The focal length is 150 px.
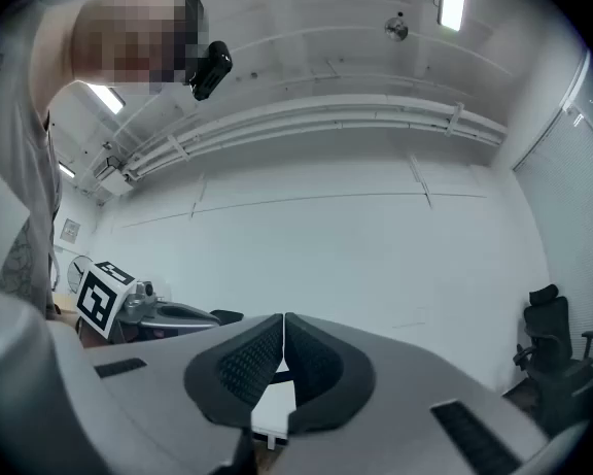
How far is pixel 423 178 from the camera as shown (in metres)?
1.224

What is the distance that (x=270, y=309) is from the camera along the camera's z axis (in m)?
1.061

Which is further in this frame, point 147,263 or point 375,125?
point 147,263

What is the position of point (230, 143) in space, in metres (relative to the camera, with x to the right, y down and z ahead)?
(-0.656, -0.951, 1.355)

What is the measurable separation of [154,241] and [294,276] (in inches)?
71.76

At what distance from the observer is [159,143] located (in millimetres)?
1499

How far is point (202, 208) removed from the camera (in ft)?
5.019

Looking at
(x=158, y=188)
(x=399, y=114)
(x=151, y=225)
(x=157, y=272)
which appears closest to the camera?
(x=399, y=114)

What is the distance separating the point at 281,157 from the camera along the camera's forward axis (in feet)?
5.287

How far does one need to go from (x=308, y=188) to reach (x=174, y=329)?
4.596ft

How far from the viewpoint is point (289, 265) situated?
1156mm

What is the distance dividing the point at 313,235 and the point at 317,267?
0.825 feet

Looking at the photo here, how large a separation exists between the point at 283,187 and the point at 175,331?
1.441m

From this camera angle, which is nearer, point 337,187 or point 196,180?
point 337,187

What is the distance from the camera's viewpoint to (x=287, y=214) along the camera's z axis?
1.312 meters

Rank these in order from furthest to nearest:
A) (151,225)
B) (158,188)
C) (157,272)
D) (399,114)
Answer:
(158,188) → (151,225) → (157,272) → (399,114)

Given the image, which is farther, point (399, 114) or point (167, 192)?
point (167, 192)

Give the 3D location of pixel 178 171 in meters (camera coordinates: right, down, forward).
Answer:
(-1.811, -1.042, 1.941)

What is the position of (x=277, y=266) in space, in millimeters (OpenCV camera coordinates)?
(-145, 221, 1169)

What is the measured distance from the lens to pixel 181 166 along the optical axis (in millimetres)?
1976

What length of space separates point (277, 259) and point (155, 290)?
1355 mm

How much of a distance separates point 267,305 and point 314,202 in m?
0.913

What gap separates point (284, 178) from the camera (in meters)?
1.485
